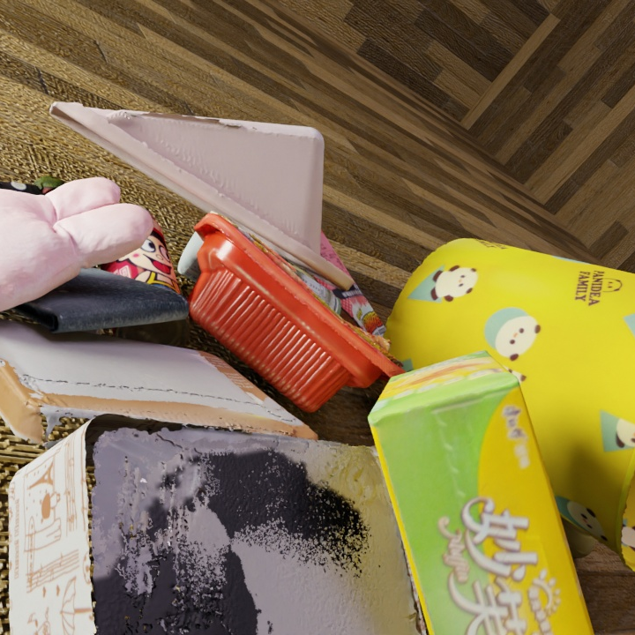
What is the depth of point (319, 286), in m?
0.70
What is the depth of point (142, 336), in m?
0.48
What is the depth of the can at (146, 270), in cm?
60.9
